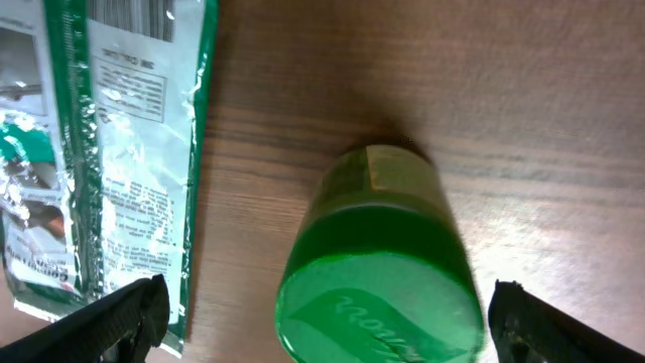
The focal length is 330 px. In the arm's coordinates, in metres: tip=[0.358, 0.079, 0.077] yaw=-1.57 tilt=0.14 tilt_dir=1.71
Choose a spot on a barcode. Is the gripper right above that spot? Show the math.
Barcode: pixel (142, 16)
Where the gripper would land: (319, 300)
Offset right in the picture ≈ -0.085 m
Offset up in the picture ≈ 0.076 m
Picture right, in the arm's axes = (cos(yaw), sin(yaw)) = (cos(-1.57), sin(-1.57)) = (0.001, -1.000)
Picture up, in the arm's axes = (-sin(yaw), cos(yaw)) = (1.000, 0.001)
Move = offset right · picture right + offset up · picture up = -0.085 · (0.001, -1.000) + 0.076 · (1.000, 0.001) = (0.076, 0.085) m
New position = tip + move = (0.358, 0.079) + (0.076, 0.085) = (0.434, 0.164) m
Distance to move = √(0.076² + 0.085²) = 0.114 m
Lined up (within 0.02 m)? 0.114 ≥ 0.02, so no
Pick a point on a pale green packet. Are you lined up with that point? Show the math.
Pale green packet: pixel (104, 95)
Where the gripper would land: (319, 300)
Offset right in the picture ≈ -0.114 m
Offset up in the picture ≈ 0.042 m
Picture right, in the arm's axes = (cos(yaw), sin(yaw)) = (cos(-1.57), sin(-1.57)) = (0.001, -1.000)
Picture up, in the arm's axes = (-sin(yaw), cos(yaw)) = (1.000, 0.001)
Move = offset right · picture right + offset up · picture up = -0.114 · (0.001, -1.000) + 0.042 · (1.000, 0.001) = (0.042, 0.114) m
New position = tip + move = (0.358, 0.079) + (0.042, 0.114) = (0.400, 0.193) m
Distance to move = √(0.042² + 0.114²) = 0.121 m
Lined up (within 0.02 m)? 0.121 ≥ 0.02, so no
